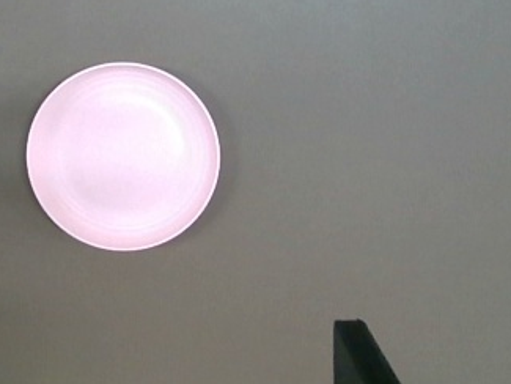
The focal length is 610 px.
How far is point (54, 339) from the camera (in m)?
0.676
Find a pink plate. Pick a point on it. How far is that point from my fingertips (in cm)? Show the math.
Where the fingertips would meet: at (155, 334), depth ≈ 16.4 cm
Pink plate: at (123, 153), depth ≈ 64.1 cm
Ahead = object depth − fingertip depth = 64.1 − 16.4 = 47.7 cm
Right of the fingertips ≈ -6.5 cm
Down from the fingertips ≈ -1.7 cm
Straight-line distance = √(ahead² + right² + down²) = √(47.7² + (-6.5)² + (-1.7)²) = 48.2 cm
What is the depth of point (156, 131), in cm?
63.9
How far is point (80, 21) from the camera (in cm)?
62.7
